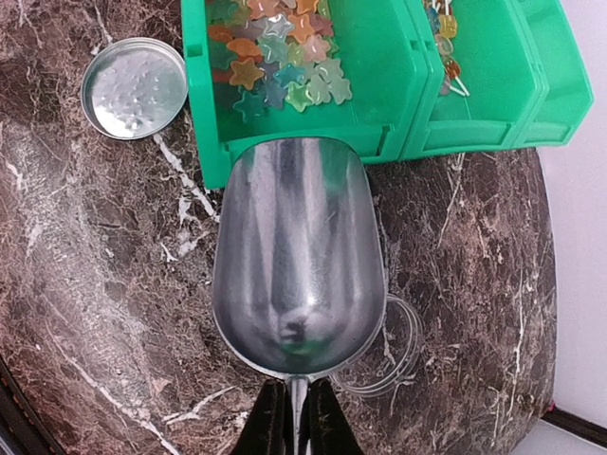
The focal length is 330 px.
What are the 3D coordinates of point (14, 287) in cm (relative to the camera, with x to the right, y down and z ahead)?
(-21.9, 4.7, 18.5)

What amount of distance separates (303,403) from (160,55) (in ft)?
0.845

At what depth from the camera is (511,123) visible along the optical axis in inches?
8.14

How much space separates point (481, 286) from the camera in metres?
0.353

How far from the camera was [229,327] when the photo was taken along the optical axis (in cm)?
9.3

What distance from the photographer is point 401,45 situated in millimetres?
149

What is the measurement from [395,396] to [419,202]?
0.212 m

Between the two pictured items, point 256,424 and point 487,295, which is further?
point 487,295

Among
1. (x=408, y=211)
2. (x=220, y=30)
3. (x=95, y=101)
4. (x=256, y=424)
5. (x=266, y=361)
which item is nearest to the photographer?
(x=256, y=424)

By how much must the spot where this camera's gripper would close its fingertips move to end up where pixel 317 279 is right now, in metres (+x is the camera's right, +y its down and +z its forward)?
(0.006, -0.037, 0.003)

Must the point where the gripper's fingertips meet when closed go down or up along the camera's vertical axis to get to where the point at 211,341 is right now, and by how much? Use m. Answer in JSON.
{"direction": "down", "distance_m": 0.039}

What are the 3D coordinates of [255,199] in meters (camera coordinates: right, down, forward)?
(-0.013, -0.010, 0.108)

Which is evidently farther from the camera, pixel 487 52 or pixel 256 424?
pixel 487 52

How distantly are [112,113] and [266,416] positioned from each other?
23.3 cm

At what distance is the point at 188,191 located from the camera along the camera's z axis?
0.771 ft

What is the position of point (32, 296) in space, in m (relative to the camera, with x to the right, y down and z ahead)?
(-0.203, 0.053, 0.191)

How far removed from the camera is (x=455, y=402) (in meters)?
0.352

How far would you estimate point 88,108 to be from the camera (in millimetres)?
203

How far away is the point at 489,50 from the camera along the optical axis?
8.06 inches

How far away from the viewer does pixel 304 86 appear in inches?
8.00

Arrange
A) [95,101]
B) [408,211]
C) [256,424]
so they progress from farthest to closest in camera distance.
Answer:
[408,211], [95,101], [256,424]

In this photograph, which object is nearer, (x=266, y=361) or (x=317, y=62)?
(x=266, y=361)

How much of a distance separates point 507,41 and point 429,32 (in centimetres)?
10.4

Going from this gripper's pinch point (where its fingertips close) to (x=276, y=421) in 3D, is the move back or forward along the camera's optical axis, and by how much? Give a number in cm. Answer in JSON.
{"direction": "back", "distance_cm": 2.1}

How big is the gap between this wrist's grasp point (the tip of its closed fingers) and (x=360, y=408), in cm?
25.4

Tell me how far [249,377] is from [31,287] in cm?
19.5
